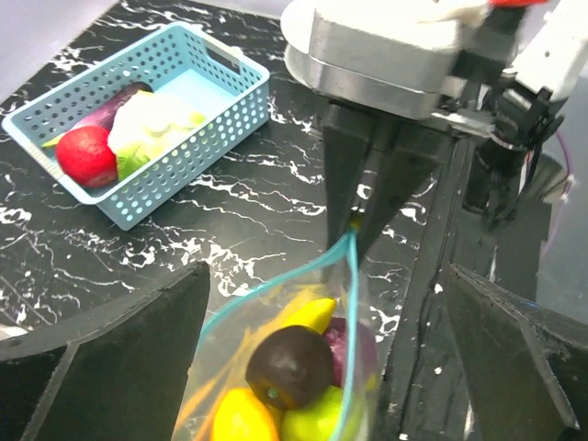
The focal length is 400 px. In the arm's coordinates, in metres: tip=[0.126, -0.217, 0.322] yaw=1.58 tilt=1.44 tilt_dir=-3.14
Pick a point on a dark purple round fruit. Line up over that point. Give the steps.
Dark purple round fruit: at (290, 362)
Going straight down, the gripper lands at: (321, 367)
Gap right in the image ≈ -0.022 m
Gap up in the image ≈ 0.001 m
Image right, in the arm's axes = (cos(yaw), sin(yaw)) = (cos(1.58), sin(1.58)) = (-0.009, 1.000)
Image up, in the arm's axes = (-sin(yaw), cos(yaw)) = (-1.000, -0.009)
Move = gap right × image right + gap up × image up = -0.022 × (-0.009, 1.000) + 0.001 × (-1.000, -0.009) = (-0.001, -0.022) m
Goal = tip + move = (0.126, -0.217) + (-0.001, -0.022) = (0.125, -0.239) m
Distance to move = √((-0.001)² + (-0.022)²) = 0.022 m
Lined up to begin with (within 0.02 m)? 0.022 ≥ 0.02, so no
